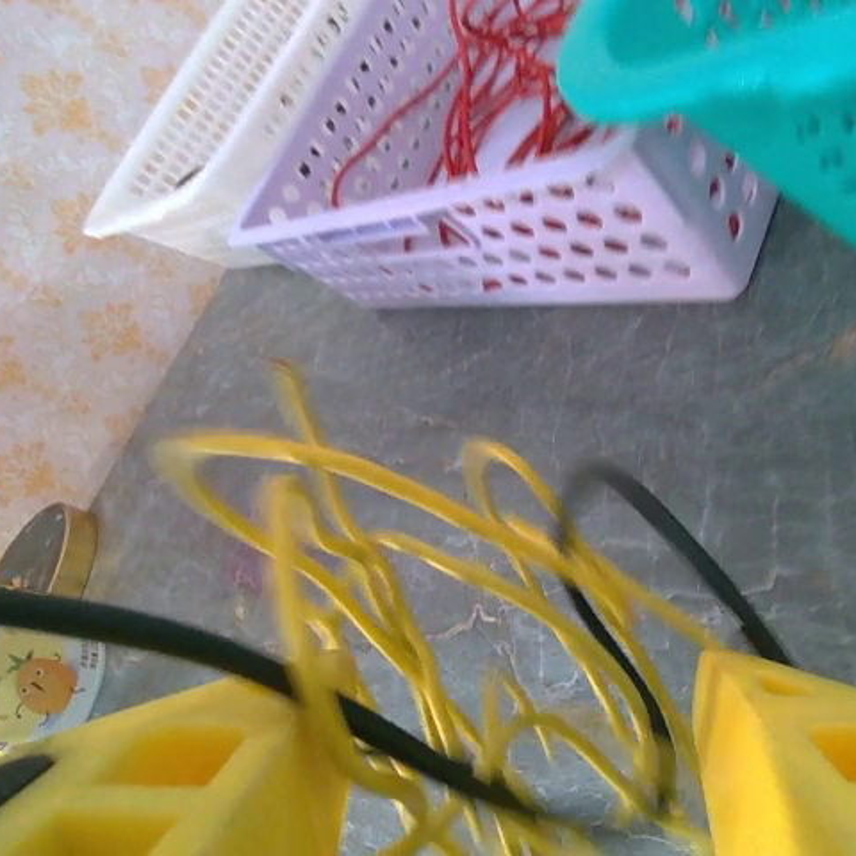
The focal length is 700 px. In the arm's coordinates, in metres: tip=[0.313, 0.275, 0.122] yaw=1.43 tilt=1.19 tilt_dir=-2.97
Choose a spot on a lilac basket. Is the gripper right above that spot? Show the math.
Lilac basket: pixel (555, 241)
Spot straight below the gripper: (805, 783)
Gap right in the image ≈ -0.028 m
Gap up in the image ≈ 0.160 m
Image right, in the arm's axes = (cos(yaw), sin(yaw)) = (cos(1.43), sin(1.43)) = (0.140, 0.990)
Image up, in the arm's axes = (-sin(yaw), cos(yaw)) = (-0.990, 0.140)
Move = gap right × image right + gap up × image up = -0.028 × (0.140, 0.990) + 0.160 × (-0.990, 0.140) = (-0.162, -0.005) m
New position = tip + move = (0.313, 0.275) + (-0.162, -0.005) = (0.151, 0.270) m
Distance to move = √((-0.162)² + (-0.005)²) = 0.162 m
Lined up (within 0.02 m)? 0.162 ≥ 0.02, so no
